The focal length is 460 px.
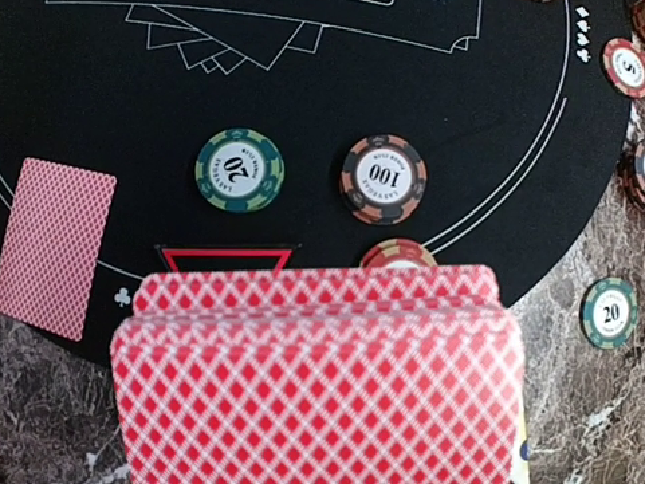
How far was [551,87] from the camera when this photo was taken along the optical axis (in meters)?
0.227

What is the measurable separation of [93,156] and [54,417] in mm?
145

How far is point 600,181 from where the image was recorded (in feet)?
0.735

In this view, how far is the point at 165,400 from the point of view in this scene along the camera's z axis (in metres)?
0.063

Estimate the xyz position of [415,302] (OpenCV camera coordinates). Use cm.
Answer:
(1.5, 1.0, 7.2)

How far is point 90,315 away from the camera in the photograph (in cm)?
21.3

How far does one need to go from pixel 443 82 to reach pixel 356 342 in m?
0.198

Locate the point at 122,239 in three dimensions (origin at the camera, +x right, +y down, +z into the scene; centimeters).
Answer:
(-10.0, -0.2, 21.6)

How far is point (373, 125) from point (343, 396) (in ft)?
0.589

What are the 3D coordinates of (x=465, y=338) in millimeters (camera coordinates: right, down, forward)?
(21, 14, 63)

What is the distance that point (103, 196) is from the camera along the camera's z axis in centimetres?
21.7

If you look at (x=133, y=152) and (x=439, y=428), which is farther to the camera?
(x=133, y=152)

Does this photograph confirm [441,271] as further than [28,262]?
No

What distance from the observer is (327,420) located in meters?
0.064

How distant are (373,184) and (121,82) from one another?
5.70 inches

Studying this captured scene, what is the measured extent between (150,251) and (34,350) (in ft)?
0.302

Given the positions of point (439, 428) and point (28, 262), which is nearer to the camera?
point (439, 428)

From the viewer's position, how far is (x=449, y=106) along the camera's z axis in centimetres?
22.4

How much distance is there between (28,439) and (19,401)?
0.023 metres

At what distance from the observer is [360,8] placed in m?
0.227

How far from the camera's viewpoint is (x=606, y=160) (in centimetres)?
22.5
